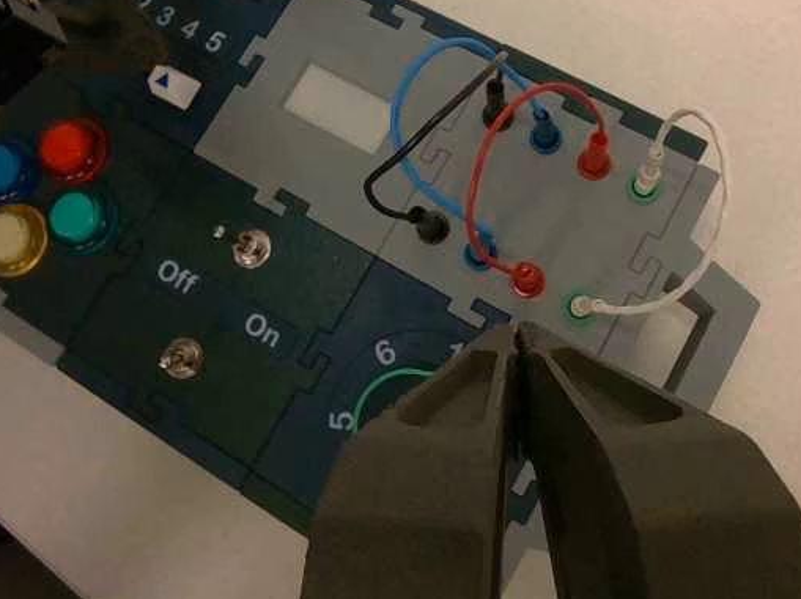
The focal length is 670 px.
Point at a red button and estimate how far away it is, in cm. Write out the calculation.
Pixel: (73, 143)
Edge pixels: (40, 150), (106, 150)
Span in the image = 106 - 40 = 66 px
True span ≈ 2.8 cm
Distance from the camera = focal length × true span / span in the image = 670 × 2.8 / 66 = 28.4 cm
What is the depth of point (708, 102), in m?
0.37
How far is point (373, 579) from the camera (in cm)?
6.9
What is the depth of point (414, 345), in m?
0.27
